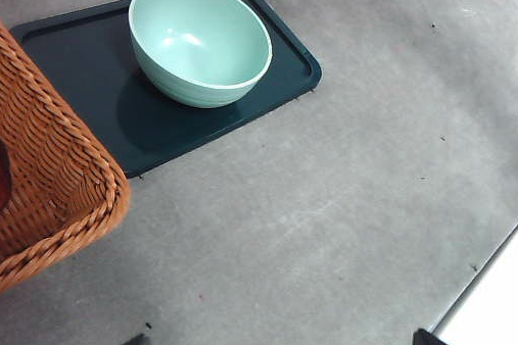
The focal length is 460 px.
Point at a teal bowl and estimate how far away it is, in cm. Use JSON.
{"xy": [201, 44], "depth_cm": 45.1}
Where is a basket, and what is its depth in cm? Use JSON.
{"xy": [69, 189], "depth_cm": 31.9}
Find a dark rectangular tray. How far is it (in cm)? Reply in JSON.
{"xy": [82, 49], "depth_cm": 40.7}
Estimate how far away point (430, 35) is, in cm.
62.4
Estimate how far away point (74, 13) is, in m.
0.418
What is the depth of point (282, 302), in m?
0.375
